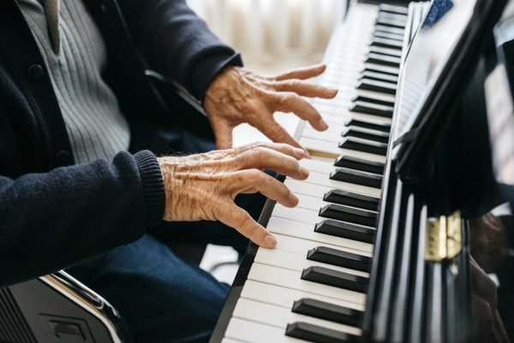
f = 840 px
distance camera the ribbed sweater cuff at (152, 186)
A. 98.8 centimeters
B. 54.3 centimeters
A

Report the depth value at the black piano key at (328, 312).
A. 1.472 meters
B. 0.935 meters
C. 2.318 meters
B

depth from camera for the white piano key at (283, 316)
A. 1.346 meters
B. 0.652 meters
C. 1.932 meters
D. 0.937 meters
D

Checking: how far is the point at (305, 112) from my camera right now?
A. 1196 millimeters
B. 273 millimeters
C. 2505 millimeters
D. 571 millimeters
A

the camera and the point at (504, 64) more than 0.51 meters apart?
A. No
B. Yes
B

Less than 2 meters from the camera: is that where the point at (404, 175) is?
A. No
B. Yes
B

